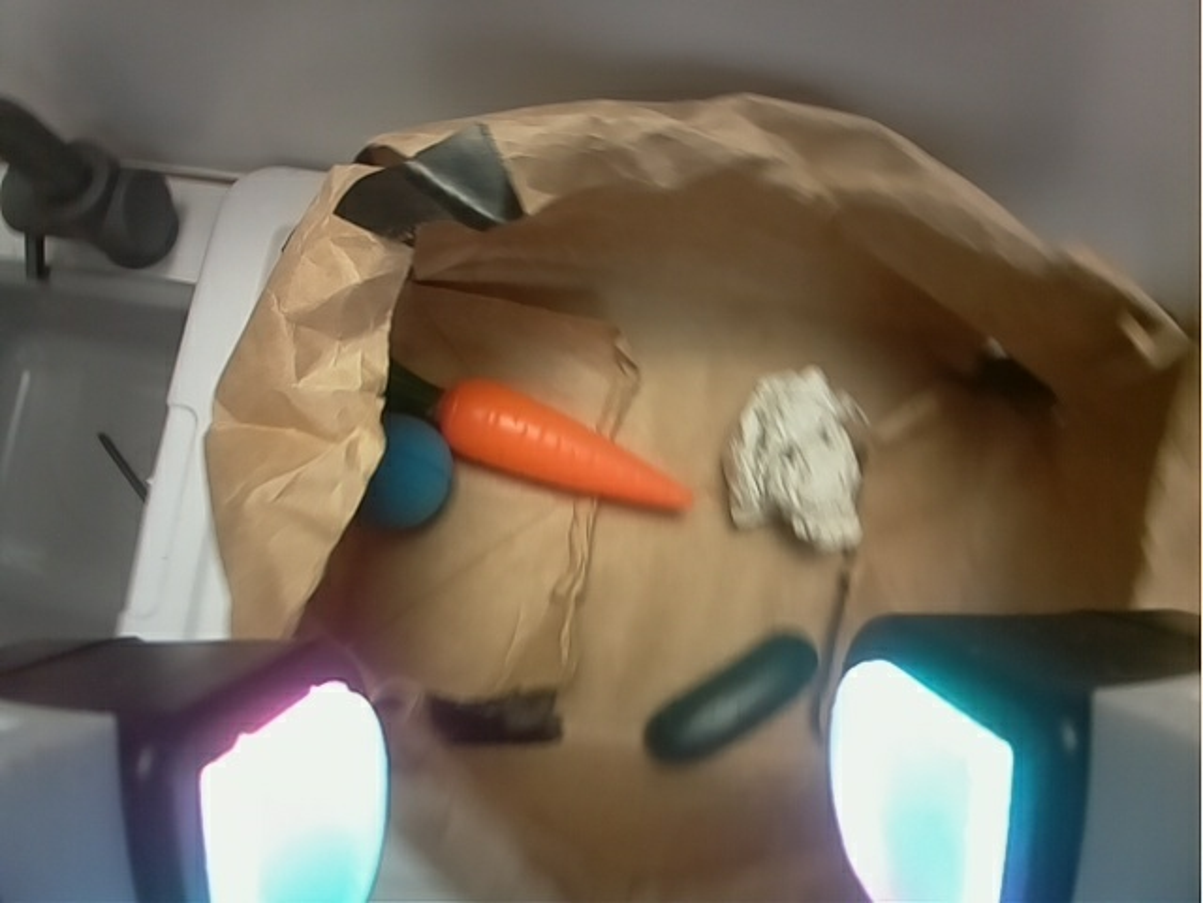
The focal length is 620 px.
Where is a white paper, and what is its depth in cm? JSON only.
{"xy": [797, 458], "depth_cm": 21.4}
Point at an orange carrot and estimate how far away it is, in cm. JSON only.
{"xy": [557, 444], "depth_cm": 21.9}
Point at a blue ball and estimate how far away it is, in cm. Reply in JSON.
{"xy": [408, 476], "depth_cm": 20.2}
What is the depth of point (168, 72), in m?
0.212
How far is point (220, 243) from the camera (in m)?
0.246
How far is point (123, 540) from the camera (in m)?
0.311
